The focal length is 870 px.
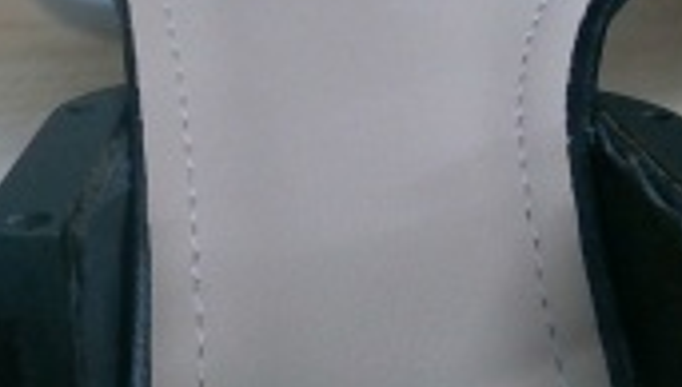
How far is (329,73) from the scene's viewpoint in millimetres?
91

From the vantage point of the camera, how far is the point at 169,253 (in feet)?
0.29

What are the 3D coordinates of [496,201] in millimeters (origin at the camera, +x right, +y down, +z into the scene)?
(16, 1, 88)

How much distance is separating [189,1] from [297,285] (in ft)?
0.11

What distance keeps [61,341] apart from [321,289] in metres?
0.03

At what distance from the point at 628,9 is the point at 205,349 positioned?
14.8cm

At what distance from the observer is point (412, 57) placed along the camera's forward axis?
92 mm

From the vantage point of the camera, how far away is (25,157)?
0.09 metres

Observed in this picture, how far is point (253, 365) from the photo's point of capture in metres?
0.08

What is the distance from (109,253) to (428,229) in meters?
0.03

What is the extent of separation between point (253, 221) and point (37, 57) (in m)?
0.09

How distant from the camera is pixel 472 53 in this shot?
92 mm

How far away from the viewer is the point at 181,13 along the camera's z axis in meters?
0.09

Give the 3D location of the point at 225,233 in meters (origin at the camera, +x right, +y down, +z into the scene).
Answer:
(-0.012, 0.004, 0.088)

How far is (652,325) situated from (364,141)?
0.03 meters

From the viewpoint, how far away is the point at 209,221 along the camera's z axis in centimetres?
8.8

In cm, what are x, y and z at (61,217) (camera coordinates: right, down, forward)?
(-2.4, 0.2, 7.4)

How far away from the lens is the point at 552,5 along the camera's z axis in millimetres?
92
